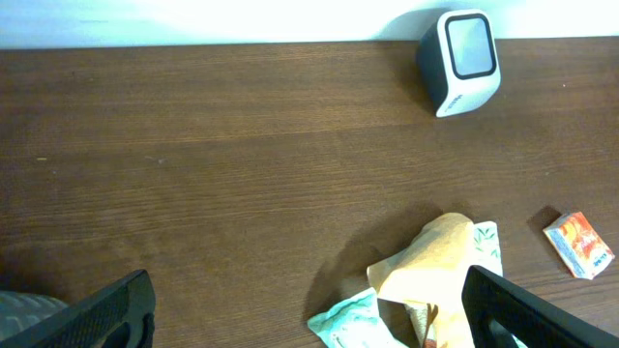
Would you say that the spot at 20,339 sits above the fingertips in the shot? no
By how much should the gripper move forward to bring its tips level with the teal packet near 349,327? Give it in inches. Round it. 6 in
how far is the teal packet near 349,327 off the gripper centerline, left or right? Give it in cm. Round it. 4 cm to the right
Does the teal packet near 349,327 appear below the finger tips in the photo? yes
